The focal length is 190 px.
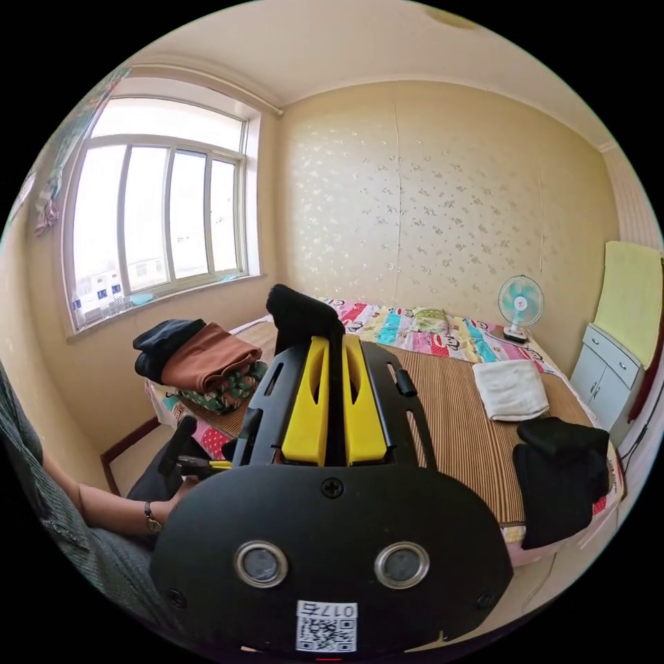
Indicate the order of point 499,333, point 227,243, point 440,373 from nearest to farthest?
point 440,373, point 499,333, point 227,243

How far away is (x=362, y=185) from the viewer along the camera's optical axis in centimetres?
145.3

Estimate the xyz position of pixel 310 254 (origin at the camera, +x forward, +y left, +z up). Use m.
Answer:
(1.910, 0.201, 0.855)

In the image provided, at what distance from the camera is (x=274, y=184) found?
173.7cm

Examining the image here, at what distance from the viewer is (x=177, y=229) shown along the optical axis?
3.992 ft

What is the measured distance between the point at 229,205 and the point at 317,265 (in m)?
1.165

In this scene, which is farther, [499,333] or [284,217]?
[284,217]

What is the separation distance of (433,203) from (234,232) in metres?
1.957

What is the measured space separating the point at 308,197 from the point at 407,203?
0.973m

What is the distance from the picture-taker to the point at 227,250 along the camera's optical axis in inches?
68.71

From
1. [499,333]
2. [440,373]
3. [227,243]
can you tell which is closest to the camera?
[440,373]

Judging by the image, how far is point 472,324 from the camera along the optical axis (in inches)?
54.73

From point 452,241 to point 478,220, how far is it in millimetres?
321

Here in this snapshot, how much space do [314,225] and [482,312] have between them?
1817 millimetres

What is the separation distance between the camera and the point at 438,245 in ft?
4.648

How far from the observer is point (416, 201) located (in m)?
1.342

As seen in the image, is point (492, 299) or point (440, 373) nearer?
point (440, 373)

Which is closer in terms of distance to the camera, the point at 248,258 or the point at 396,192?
the point at 396,192

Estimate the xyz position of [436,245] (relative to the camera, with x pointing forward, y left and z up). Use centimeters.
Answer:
(142.6, -91.6, 79.4)

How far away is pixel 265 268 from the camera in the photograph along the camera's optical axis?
1.959 meters

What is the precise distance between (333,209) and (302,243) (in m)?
0.477

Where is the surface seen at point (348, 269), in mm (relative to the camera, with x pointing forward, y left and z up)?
(1816, -181, 659)

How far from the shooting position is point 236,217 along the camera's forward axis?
1.721m
